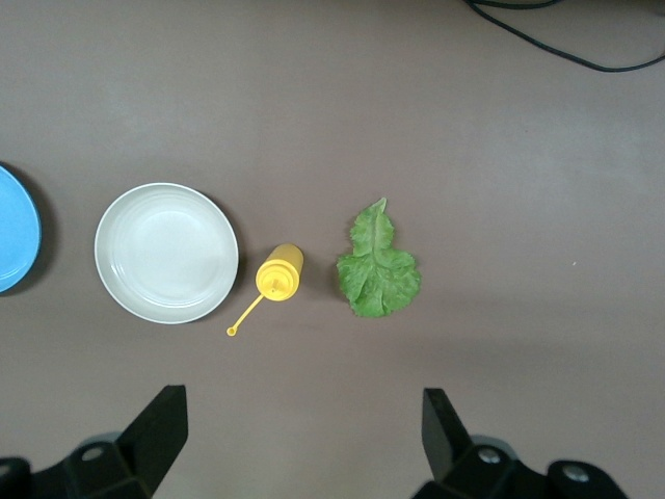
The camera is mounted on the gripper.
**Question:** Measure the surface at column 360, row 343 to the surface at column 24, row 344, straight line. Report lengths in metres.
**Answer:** 0.50

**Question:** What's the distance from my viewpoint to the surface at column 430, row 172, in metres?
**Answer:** 0.57

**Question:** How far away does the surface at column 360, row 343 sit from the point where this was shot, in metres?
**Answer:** 0.61

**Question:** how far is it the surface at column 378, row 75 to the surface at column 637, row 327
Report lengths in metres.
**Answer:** 0.54

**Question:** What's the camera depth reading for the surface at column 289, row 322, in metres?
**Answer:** 0.60

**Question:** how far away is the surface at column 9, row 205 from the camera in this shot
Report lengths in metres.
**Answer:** 0.55

